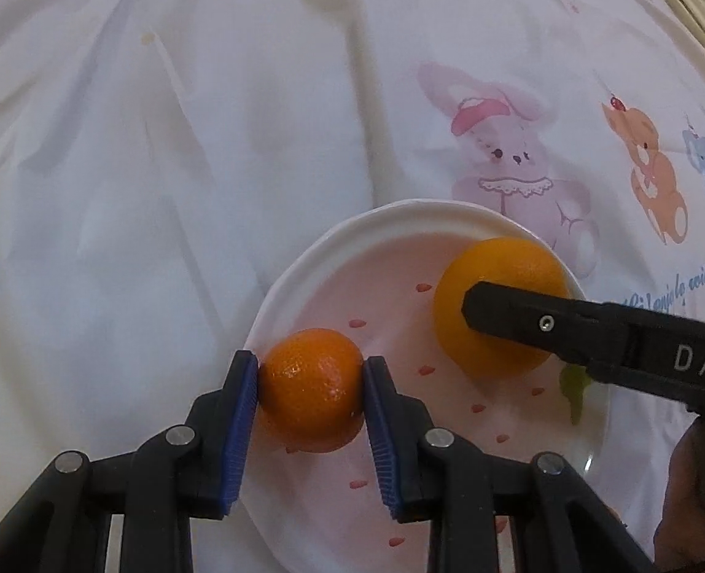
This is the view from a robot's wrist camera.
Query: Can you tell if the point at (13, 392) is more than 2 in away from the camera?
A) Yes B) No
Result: A) Yes
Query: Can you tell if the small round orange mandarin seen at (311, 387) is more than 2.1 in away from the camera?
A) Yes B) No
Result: A) Yes
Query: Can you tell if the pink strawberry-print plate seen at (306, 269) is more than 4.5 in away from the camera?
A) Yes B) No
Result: A) Yes
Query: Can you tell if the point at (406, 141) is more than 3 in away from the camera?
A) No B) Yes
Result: B) Yes
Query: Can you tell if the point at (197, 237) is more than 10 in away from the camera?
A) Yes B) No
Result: B) No
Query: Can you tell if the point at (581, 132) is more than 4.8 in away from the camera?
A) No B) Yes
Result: B) Yes
